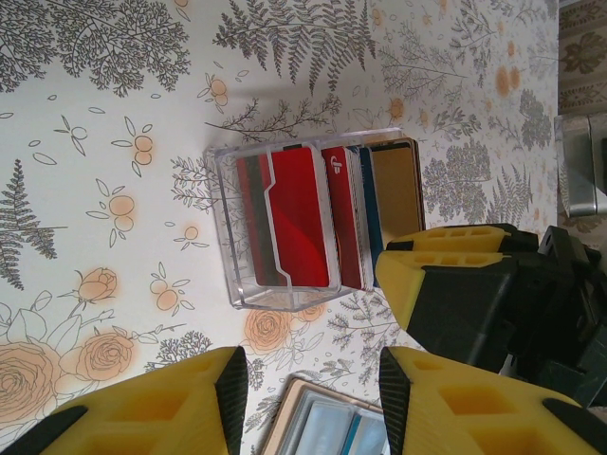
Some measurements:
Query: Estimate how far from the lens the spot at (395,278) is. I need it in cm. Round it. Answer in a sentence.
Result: From the viewpoint of this photo, the spot at (395,278) is 19 cm away.
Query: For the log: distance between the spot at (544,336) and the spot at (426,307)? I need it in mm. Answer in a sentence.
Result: The 3D distance between the spot at (544,336) and the spot at (426,307) comes to 49 mm.
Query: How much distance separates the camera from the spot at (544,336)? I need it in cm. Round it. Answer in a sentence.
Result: In this image, the depth of the spot at (544,336) is roughly 16 cm.
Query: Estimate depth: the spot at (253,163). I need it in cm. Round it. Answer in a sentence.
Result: From the lens, the spot at (253,163) is about 23 cm away.
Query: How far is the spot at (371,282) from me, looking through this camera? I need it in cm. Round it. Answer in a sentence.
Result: The spot at (371,282) has a depth from the camera of 23 cm.
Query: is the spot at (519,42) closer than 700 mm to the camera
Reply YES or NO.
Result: YES
